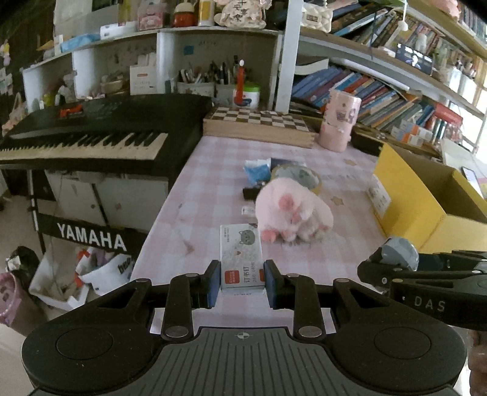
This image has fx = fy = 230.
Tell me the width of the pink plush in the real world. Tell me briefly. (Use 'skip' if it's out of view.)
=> roughly 0.100 m
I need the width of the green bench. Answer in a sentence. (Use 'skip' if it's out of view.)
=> skip
